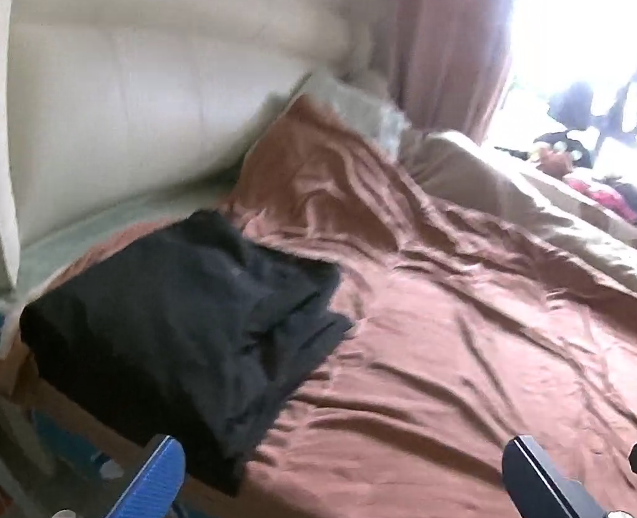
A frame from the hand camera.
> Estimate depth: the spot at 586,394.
50.5 centimeters
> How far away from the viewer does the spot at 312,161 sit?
94.2 centimeters
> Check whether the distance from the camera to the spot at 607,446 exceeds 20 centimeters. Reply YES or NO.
YES
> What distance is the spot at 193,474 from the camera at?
27.2 centimeters
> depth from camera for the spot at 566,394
49.5 centimeters
